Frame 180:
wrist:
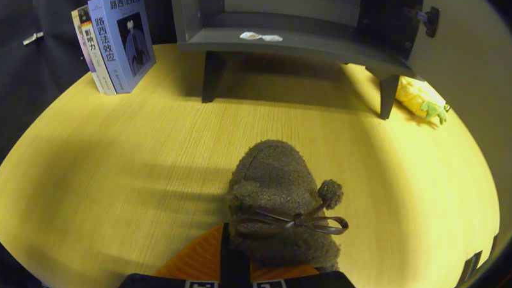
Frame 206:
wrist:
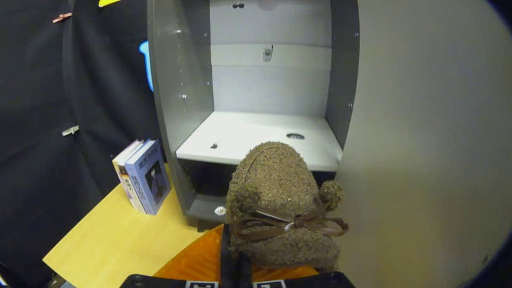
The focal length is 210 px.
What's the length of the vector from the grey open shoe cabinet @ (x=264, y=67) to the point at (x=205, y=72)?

~17 cm

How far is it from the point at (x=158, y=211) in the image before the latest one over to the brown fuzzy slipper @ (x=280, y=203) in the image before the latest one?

Close to 15 cm.

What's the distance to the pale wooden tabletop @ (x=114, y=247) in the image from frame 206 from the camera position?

Its depth is about 45 cm.

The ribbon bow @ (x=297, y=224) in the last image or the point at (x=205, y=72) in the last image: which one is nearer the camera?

The ribbon bow @ (x=297, y=224) in the last image is closest.

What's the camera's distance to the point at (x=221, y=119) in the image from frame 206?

About 59 cm.

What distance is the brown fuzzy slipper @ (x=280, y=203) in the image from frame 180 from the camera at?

It's about 12 cm away.

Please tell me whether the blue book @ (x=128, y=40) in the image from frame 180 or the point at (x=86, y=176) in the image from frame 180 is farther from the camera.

The blue book @ (x=128, y=40) in the image from frame 180.

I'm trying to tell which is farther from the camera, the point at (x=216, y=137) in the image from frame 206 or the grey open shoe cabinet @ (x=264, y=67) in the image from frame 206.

The grey open shoe cabinet @ (x=264, y=67) in the image from frame 206 is more distant.

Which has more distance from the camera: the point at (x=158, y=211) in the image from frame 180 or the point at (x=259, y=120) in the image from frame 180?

The point at (x=259, y=120) in the image from frame 180, I'd say.

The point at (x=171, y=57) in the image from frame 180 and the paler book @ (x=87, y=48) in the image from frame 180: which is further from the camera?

The point at (x=171, y=57) in the image from frame 180 is deeper.

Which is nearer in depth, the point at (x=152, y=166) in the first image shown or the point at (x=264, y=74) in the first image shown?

The point at (x=152, y=166) in the first image shown, it seems.

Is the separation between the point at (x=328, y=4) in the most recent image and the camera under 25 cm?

No.

